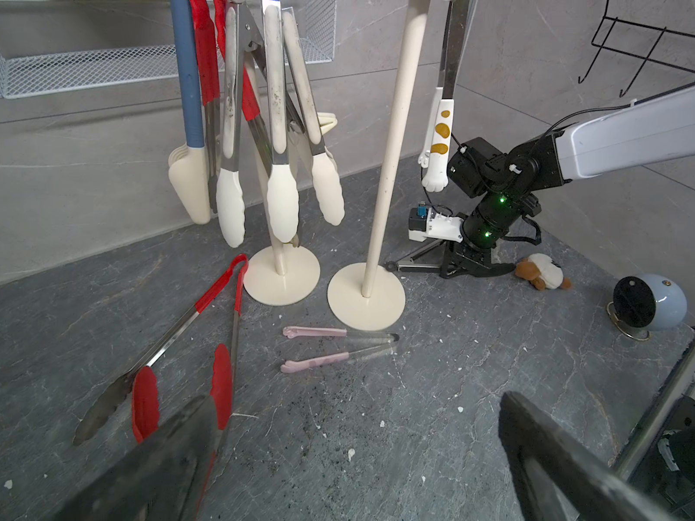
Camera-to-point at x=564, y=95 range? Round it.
roughly 59 centimeters
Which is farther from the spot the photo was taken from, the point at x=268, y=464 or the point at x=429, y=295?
the point at x=429, y=295
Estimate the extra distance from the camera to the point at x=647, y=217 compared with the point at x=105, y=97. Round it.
roughly 9 centimeters
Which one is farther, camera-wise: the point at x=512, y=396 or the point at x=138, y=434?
the point at x=138, y=434
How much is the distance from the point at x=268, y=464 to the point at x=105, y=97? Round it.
roughly 55 centimeters
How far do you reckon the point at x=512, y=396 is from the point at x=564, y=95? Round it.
roughly 75 centimeters
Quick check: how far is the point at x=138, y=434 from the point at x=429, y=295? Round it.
roughly 46 centimeters
